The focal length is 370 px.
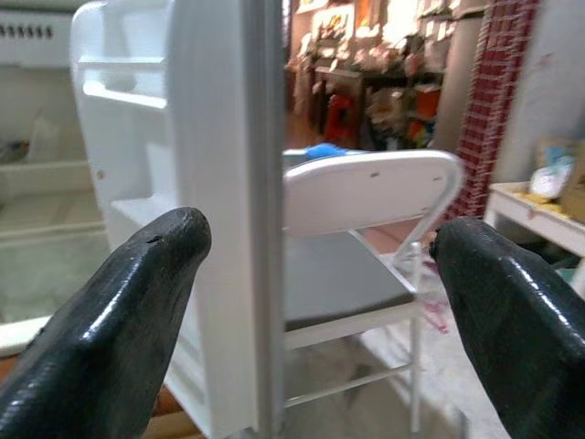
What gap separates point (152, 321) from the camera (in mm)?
68

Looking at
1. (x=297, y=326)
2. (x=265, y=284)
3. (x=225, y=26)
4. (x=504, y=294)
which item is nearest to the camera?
(x=504, y=294)

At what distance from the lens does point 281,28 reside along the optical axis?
1.287ft

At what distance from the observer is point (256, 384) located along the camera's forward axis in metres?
0.58

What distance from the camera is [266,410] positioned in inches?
24.06

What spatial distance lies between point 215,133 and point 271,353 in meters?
0.34

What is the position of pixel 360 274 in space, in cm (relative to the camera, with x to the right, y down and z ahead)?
(16.1, 13.9, 86.1)

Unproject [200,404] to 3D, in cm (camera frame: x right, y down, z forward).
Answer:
(-15.8, 32.8, 63.6)

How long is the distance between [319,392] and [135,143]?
0.68 metres

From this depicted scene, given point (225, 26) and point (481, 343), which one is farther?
point (225, 26)

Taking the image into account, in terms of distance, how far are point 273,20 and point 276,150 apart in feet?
0.45

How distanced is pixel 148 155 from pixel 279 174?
328 millimetres

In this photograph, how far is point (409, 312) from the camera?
0.80m

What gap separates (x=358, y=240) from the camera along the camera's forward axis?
0.97 meters

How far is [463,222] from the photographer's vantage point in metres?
0.10

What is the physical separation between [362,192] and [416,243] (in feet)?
1.08

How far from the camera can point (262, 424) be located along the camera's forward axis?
0.62m

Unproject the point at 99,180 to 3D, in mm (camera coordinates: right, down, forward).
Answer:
(-356, -64, 678)

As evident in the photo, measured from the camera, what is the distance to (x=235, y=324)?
524mm

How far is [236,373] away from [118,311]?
549mm

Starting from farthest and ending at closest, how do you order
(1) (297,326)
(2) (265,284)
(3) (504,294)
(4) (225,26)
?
1. (1) (297,326)
2. (2) (265,284)
3. (4) (225,26)
4. (3) (504,294)

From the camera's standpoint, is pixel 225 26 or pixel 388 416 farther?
pixel 388 416

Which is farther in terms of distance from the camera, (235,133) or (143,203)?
(143,203)
